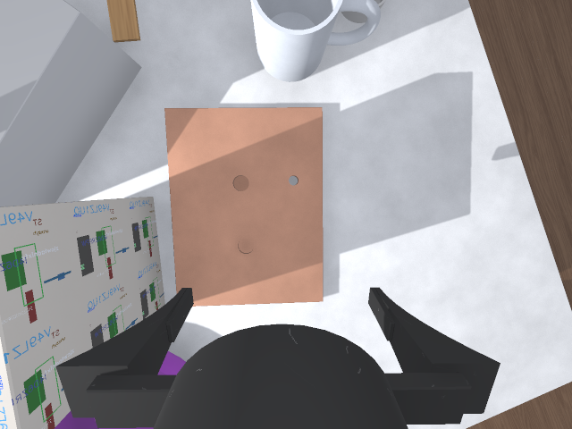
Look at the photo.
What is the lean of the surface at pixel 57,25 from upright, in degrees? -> 90°.
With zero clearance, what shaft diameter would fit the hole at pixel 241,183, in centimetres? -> 1.6 centimetres.
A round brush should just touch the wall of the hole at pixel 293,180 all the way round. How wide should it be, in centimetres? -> 1.0 centimetres.
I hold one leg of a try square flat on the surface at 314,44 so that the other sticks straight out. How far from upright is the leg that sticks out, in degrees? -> 90°.
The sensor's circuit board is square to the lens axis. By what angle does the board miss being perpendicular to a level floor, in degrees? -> 84°.
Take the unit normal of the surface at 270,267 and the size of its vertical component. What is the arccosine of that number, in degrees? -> 0°.
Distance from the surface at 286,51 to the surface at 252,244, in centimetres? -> 17.3 centimetres.
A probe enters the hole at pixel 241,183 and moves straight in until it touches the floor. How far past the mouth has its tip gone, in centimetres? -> 0.5 centimetres.
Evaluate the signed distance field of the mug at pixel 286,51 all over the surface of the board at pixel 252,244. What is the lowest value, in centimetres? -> 2.7 centimetres.
